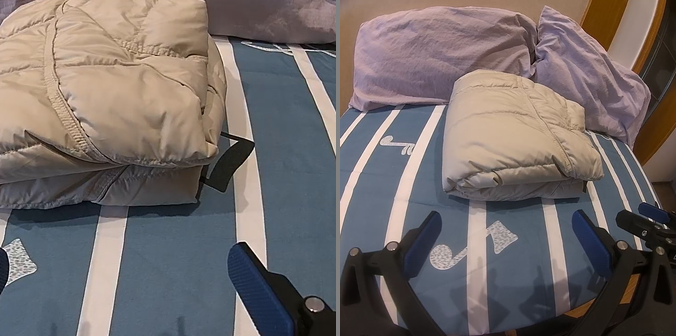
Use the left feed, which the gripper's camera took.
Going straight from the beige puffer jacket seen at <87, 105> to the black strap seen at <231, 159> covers seventeen centimetres.
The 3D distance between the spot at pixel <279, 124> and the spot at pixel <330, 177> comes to nine centimetres.
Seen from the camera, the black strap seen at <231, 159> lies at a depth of thirty centimetres.
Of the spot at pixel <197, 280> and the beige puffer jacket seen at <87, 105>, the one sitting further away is the spot at pixel <197, 280>.
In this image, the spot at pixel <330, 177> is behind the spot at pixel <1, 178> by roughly seven centimetres.
